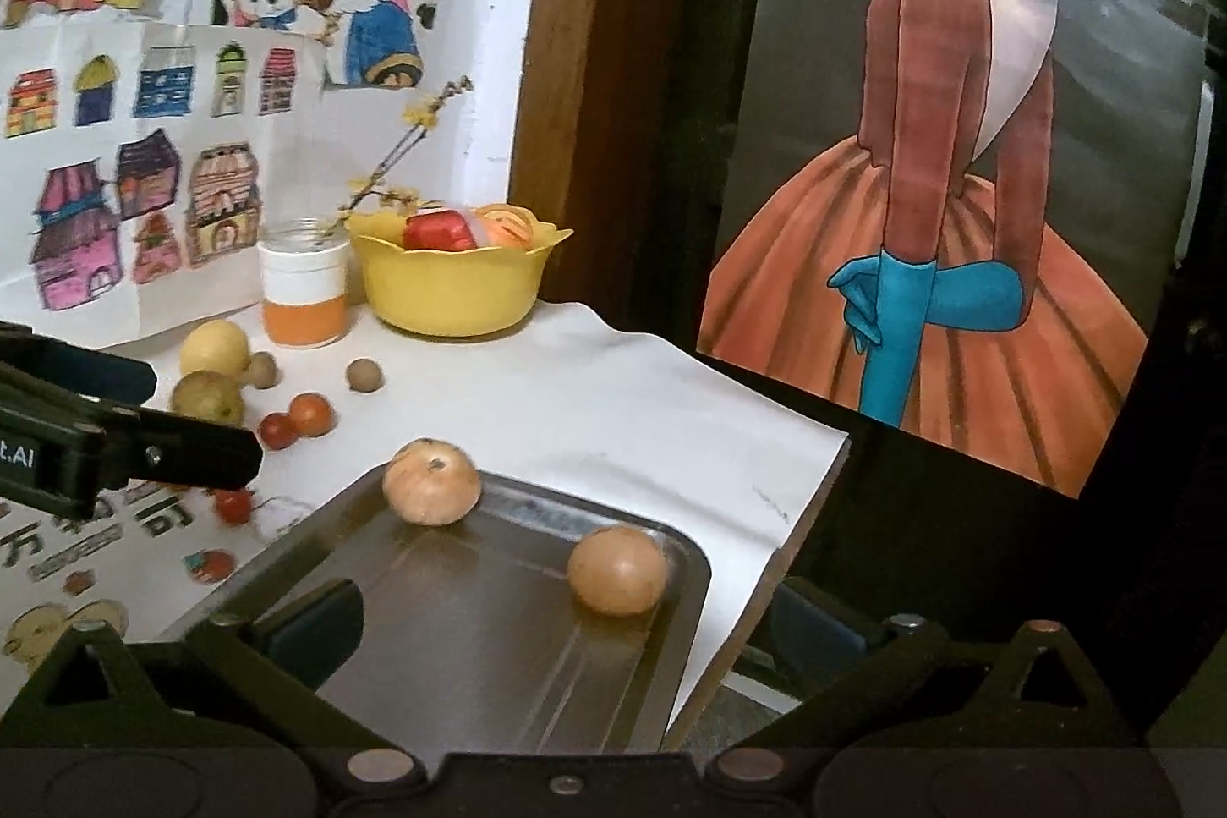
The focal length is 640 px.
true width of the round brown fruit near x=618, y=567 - 5 centimeters
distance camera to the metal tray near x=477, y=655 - 27 centimeters
